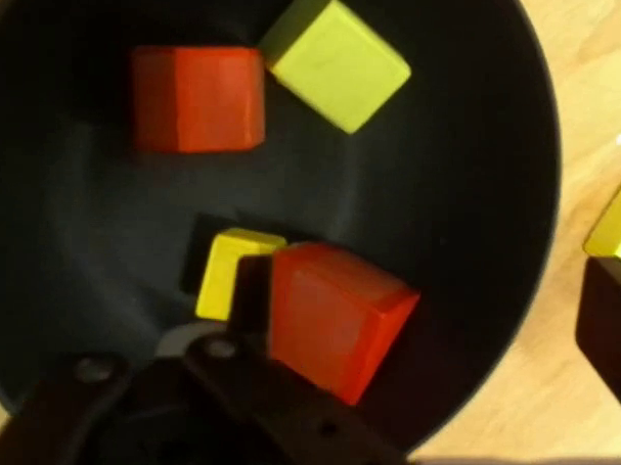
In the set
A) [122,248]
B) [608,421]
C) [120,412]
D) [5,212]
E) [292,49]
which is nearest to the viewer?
[120,412]

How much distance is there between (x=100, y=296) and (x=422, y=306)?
4.06 inches

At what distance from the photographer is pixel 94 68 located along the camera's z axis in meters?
0.215

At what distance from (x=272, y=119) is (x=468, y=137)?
6.4 cm

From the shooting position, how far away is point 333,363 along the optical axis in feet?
0.762

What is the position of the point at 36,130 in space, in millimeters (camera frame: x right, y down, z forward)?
(-76, -28, 206)

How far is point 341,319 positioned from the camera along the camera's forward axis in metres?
0.230

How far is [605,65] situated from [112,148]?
7.85 inches

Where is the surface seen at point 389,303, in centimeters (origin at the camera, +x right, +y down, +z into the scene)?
(2.4, 2.2, 23.2)

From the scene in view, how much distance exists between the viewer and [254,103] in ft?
0.695

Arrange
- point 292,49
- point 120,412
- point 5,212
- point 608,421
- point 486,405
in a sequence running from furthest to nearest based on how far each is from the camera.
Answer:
point 608,421 → point 486,405 → point 292,49 → point 5,212 → point 120,412

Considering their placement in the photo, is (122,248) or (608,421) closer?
(122,248)

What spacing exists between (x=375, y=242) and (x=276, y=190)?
3.9cm

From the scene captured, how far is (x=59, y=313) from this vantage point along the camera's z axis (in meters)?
0.215

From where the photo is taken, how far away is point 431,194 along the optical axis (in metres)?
0.249

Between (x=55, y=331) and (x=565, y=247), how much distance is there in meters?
0.211

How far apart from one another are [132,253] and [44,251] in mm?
33

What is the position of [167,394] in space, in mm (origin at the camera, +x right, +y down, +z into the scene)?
(-22, 25, 115)

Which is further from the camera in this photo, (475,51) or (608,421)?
(608,421)

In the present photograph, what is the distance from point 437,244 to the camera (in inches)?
9.82

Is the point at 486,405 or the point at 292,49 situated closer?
the point at 292,49

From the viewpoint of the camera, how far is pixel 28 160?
20.5 centimetres

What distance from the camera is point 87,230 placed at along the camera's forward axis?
23.1cm
